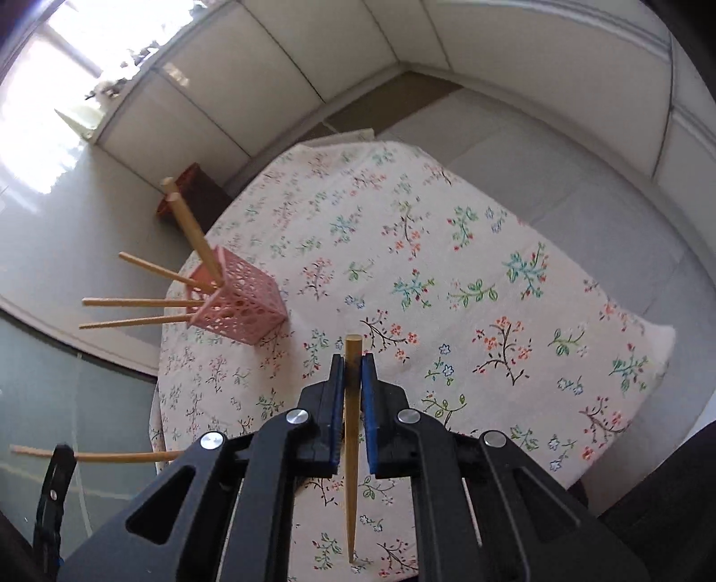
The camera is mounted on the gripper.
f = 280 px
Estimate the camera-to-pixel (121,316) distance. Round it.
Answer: It's about 54 centimetres away.
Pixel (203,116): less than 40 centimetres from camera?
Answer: No.
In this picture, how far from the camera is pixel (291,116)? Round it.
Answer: It's roughly 98 centimetres from the lens.
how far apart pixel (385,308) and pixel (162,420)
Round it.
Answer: roughly 45 centimetres
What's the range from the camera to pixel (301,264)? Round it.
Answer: 34 centimetres, roughly.
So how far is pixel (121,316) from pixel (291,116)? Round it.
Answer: My estimate is 100 centimetres.
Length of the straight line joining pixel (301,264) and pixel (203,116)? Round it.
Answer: Just about 97 centimetres.
